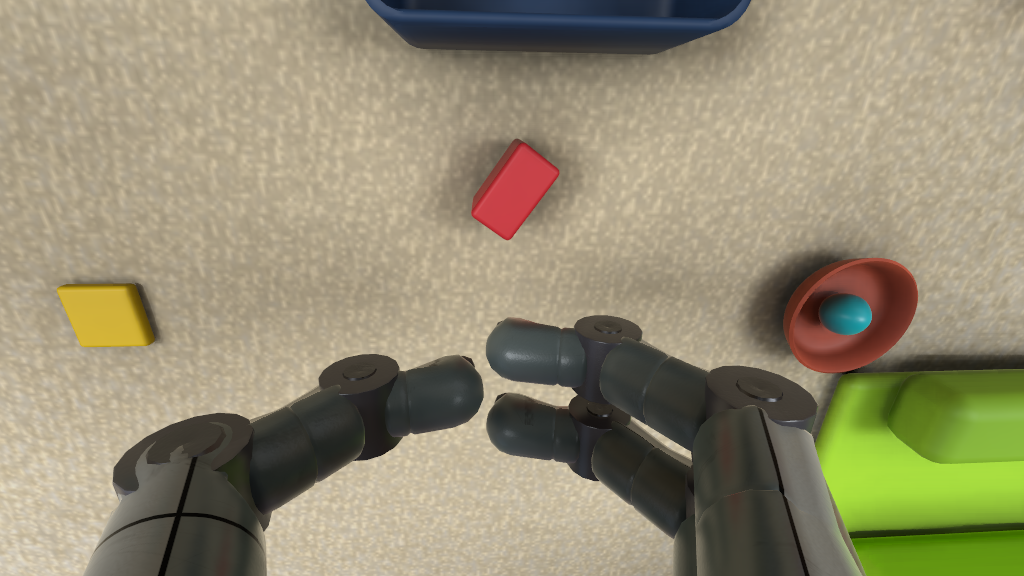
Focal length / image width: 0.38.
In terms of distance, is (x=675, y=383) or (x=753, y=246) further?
(x=753, y=246)

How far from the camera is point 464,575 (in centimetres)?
27.1

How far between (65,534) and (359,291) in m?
0.236

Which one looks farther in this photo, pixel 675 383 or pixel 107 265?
pixel 107 265

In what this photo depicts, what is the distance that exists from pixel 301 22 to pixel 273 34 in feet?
0.037

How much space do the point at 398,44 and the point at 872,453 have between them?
32.0cm

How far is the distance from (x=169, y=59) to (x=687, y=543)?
8.61 inches

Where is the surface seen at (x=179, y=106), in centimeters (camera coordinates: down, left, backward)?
(-7.0, 12.7, -15.8)

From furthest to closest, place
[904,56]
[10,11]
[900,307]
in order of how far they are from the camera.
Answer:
[900,307] → [904,56] → [10,11]

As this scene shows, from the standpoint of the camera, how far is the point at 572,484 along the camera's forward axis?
24.6 cm

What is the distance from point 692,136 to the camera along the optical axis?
174 millimetres

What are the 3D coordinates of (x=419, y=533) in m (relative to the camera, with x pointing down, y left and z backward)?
(0.151, 0.057, -0.254)

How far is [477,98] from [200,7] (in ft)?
0.333

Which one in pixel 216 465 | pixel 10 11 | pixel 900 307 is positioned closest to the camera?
pixel 216 465

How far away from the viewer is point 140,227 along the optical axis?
174 millimetres

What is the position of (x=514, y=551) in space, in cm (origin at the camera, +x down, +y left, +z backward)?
(17.0, -0.2, -26.5)

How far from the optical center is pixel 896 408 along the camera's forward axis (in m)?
0.213

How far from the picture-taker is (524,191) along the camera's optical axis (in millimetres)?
147

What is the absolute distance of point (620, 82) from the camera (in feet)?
0.539

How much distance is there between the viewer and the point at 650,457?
3.57 inches

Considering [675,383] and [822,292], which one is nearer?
[675,383]

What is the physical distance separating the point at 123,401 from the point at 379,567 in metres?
0.173

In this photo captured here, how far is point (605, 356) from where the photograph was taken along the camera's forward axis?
9.3 centimetres
